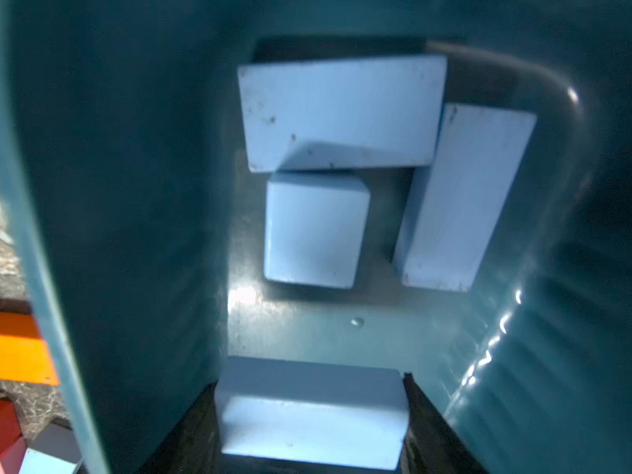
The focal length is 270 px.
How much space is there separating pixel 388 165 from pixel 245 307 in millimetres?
85

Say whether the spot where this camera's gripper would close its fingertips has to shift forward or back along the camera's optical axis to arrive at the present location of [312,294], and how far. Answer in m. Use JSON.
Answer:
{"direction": "forward", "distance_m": 0.027}

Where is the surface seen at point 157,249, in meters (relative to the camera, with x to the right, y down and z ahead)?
(-0.046, 0.004, 0.074)

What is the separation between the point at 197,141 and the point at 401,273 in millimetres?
84

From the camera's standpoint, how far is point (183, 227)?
0.279 ft

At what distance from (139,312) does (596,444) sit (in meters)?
0.152

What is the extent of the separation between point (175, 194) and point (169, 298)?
0.104 feet

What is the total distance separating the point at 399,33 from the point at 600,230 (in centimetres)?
9.6

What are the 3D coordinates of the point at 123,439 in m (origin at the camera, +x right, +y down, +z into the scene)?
(-0.055, 0.054, 0.072)

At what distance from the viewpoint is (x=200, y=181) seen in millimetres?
90

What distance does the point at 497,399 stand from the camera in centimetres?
13.0

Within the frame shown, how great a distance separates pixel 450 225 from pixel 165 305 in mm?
99

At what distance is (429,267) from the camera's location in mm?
101

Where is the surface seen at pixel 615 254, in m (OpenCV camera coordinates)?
(0.103, 0.006, 0.095)

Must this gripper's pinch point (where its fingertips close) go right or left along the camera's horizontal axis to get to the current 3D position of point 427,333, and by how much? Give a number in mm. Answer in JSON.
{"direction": "right", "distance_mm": 57}

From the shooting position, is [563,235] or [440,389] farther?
[440,389]

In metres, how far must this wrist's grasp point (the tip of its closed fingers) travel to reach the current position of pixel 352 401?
0.019

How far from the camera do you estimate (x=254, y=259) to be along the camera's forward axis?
0.113m

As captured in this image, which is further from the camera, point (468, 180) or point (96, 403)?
point (468, 180)

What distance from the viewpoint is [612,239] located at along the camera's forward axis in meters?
0.096

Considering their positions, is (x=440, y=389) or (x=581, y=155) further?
(x=440, y=389)

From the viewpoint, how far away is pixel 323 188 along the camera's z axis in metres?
0.074

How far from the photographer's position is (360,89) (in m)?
0.078

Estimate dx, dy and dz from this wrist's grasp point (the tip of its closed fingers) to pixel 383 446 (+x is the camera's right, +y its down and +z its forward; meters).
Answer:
(0.025, 0.010, -0.009)

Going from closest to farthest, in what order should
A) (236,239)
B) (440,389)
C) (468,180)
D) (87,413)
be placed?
(87,413), (468,180), (236,239), (440,389)

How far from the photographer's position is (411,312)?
0.412 feet

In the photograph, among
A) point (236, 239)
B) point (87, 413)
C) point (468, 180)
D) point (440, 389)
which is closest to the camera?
point (87, 413)
